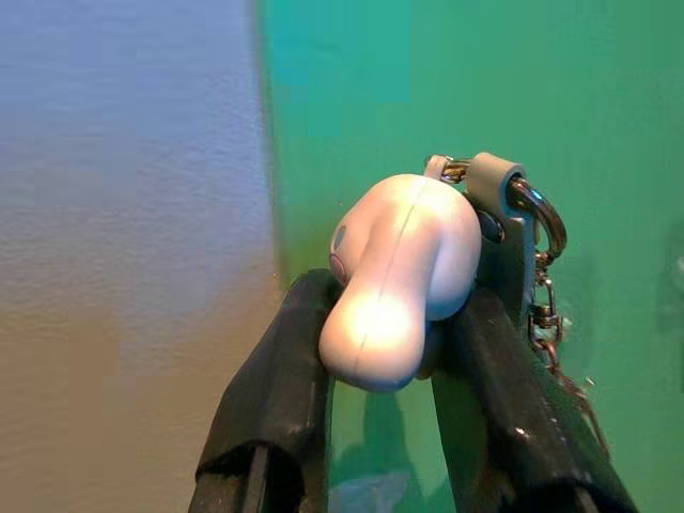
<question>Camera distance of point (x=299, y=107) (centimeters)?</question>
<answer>13</answer>
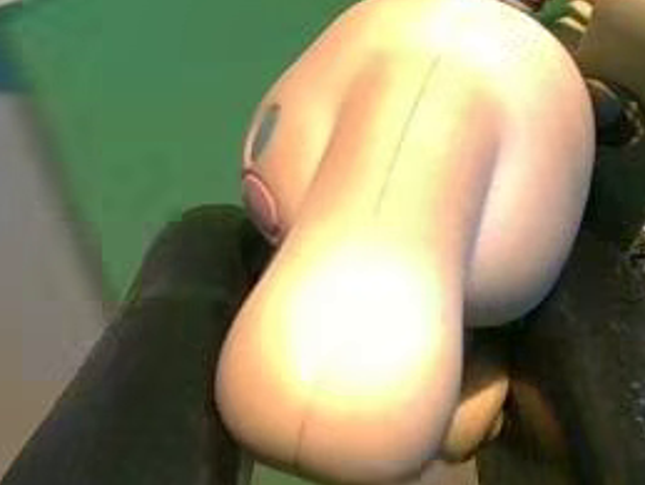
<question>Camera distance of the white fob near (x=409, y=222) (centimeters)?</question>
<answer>7</answer>
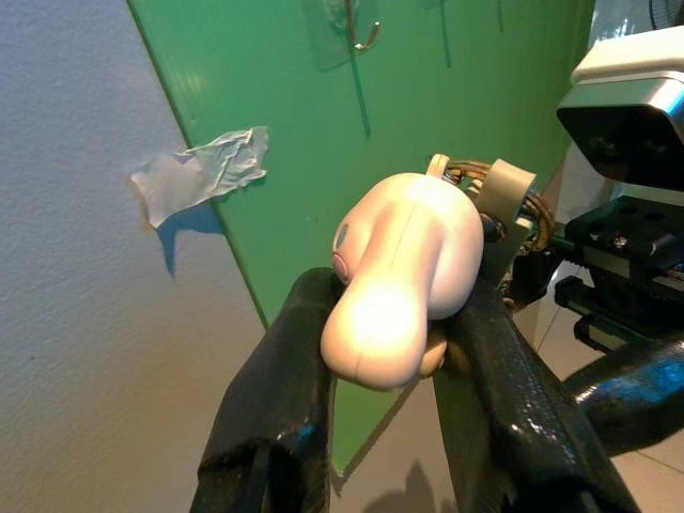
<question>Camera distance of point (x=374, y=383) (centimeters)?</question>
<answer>6</answer>
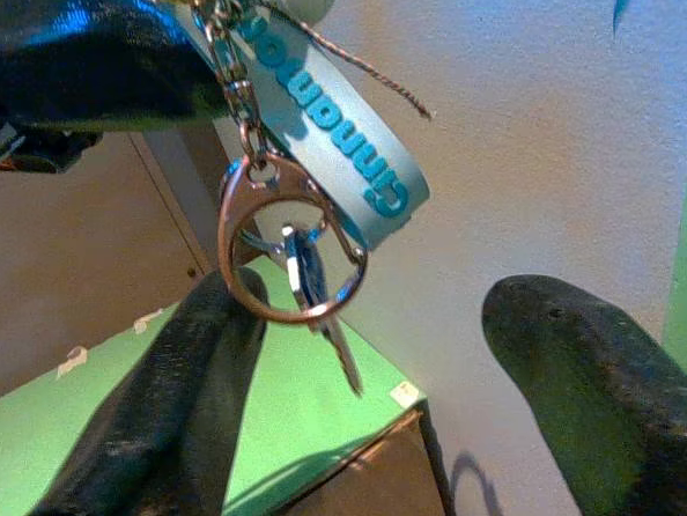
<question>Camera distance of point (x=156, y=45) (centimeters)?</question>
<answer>8</answer>
